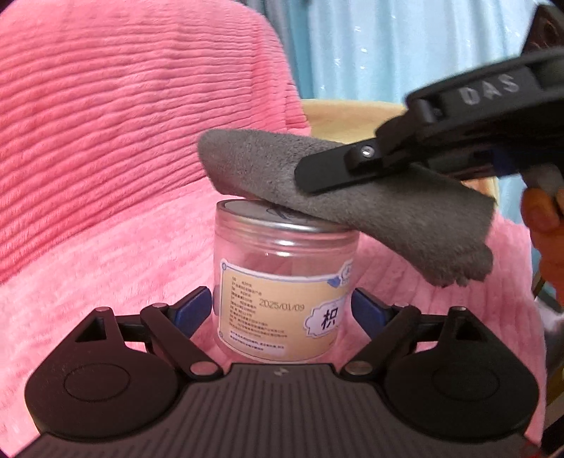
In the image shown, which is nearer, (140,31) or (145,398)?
(145,398)

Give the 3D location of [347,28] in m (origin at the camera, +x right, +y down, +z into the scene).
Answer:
(0.174, -0.581, 0.579)

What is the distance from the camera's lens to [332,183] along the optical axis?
0.125m

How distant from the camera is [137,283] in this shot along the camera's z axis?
22.1 cm

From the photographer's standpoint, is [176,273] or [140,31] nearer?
[176,273]

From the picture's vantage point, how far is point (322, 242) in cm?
12.1

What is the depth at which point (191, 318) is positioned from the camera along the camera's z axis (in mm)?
114

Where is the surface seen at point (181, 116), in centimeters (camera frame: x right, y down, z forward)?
(-17.7, -19.5, 39.4)

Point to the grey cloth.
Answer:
(353,197)

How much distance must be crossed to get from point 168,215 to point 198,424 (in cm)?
34.1

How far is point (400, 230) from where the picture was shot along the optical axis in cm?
11.6

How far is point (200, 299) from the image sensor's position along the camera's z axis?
0.409 feet

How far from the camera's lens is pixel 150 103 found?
1.088ft

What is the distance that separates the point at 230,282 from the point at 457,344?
0.326 ft

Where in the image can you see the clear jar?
(286,278)

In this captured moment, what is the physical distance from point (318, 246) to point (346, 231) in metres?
0.020

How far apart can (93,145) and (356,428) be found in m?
0.385

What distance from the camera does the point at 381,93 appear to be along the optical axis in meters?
0.658

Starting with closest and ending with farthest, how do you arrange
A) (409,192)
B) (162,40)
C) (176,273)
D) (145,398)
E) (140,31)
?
(145,398) < (409,192) < (176,273) < (140,31) < (162,40)
